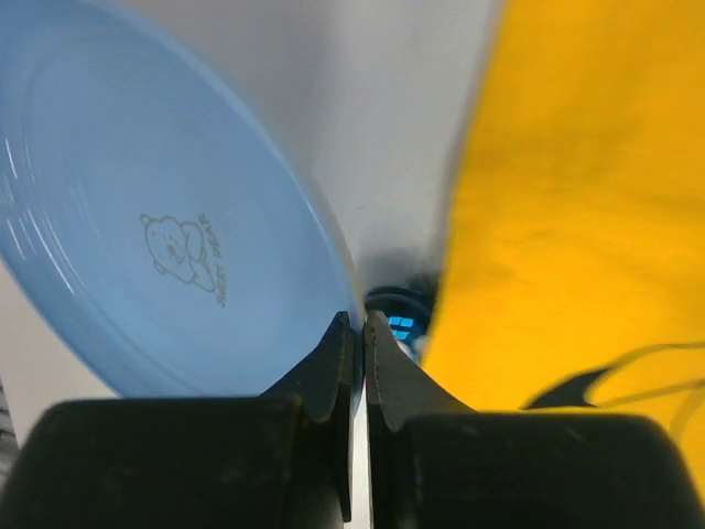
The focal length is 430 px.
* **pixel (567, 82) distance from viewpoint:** 0.193 metres
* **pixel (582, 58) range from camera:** 0.188 metres
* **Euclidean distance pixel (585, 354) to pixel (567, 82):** 0.150 metres
